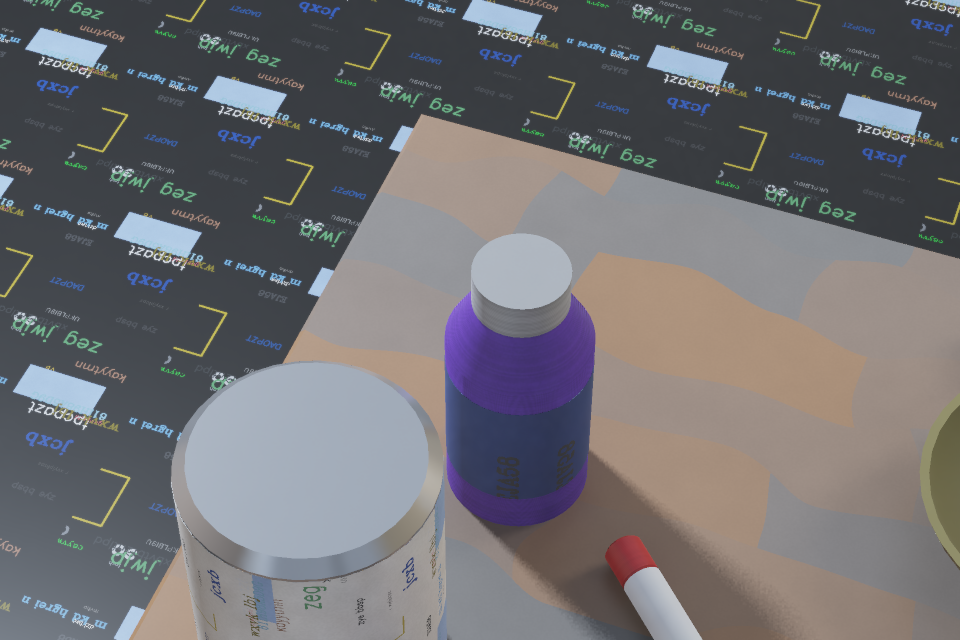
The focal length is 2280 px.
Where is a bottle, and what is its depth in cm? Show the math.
Pixel: (518, 384)
Endpoints: (445, 379), (592, 379)
Size in pixels = 592 - 445 = 147 px
Actual size ≈ 4.5 cm
Depth = focal length · actual size / size in pixels = 2280 · 4.5 / 147 = 69.8 cm
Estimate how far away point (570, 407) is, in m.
0.697
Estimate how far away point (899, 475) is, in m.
0.749
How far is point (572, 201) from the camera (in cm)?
82.8
